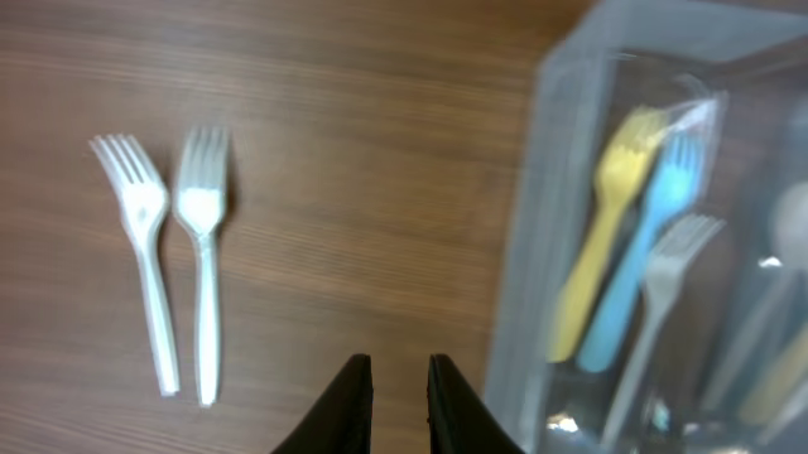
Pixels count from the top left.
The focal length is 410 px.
Counting only the direction the gripper points, the white plastic fork at (x=139, y=187) is ahead of the jaw tips by 163 millimetres.
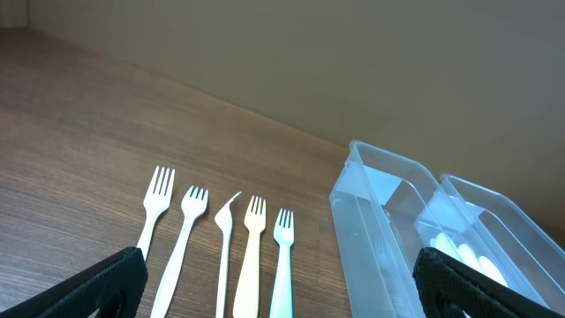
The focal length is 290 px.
Counting only the direction the gripper points, the white plastic fork at (x=160, y=191) is ahead of the jaw tips by 213 millimetres.
